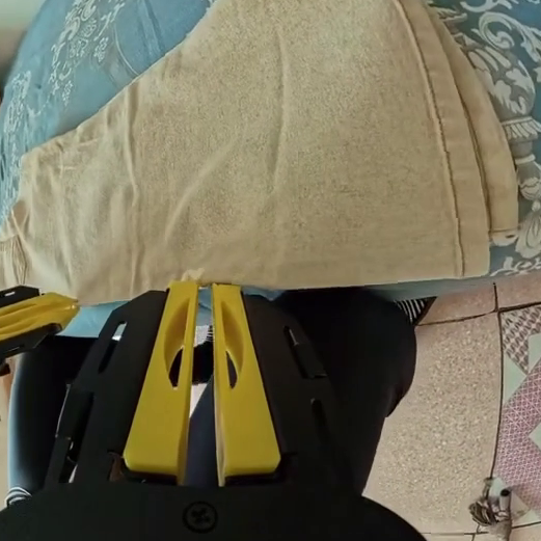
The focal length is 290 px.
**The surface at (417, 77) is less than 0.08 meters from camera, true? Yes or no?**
No.

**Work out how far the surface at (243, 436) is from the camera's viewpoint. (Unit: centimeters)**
Roughly 6.3 centimeters.

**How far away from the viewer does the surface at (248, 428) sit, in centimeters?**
The depth is 6.5 centimeters.

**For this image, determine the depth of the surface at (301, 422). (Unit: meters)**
About 0.069 meters.

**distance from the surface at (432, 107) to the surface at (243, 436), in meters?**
The distance is about 0.194 meters.

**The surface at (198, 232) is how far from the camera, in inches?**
About 9.0 inches from the camera.

